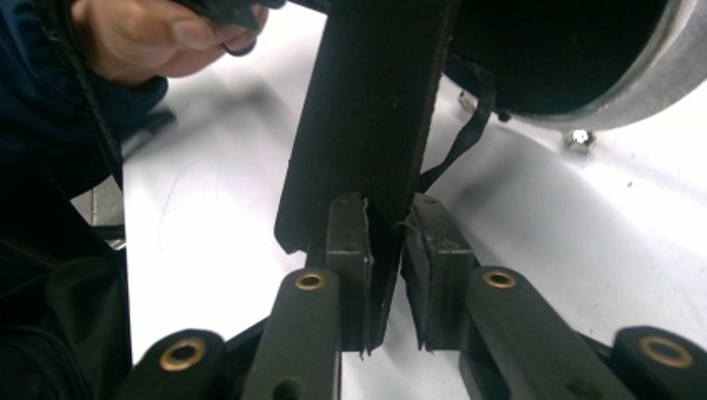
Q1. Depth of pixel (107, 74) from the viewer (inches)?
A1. 9.3 inches

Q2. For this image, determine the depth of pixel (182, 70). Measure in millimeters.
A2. 242 millimeters

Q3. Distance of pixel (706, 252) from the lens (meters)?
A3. 0.120 meters

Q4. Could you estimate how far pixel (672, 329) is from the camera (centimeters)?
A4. 11.0 centimeters

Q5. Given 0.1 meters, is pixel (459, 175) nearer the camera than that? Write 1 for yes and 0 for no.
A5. 0

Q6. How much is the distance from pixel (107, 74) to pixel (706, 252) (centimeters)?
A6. 31.8 centimeters

